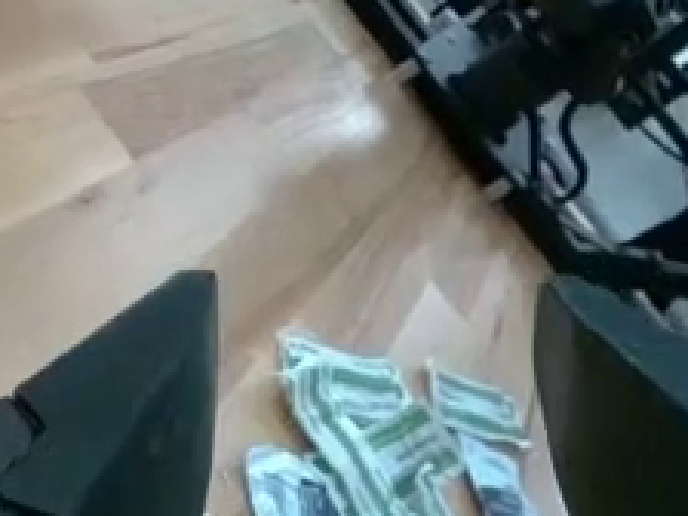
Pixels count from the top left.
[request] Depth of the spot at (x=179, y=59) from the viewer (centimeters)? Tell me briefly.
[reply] The camera is separated from the spot at (x=179, y=59) by 46.5 cm.
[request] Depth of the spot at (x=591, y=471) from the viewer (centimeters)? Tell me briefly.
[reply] The camera is separated from the spot at (x=591, y=471) by 9.1 cm.
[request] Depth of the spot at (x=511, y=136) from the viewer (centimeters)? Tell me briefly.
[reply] The camera is separated from the spot at (x=511, y=136) by 74.6 cm.
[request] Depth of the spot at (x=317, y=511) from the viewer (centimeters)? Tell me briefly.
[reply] The camera is separated from the spot at (x=317, y=511) by 35.1 cm.
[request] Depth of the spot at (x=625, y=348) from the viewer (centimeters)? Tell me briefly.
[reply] The camera is separated from the spot at (x=625, y=348) by 8.5 cm.
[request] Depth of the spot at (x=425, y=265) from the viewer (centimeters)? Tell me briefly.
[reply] The camera is separated from the spot at (x=425, y=265) by 56.3 cm.
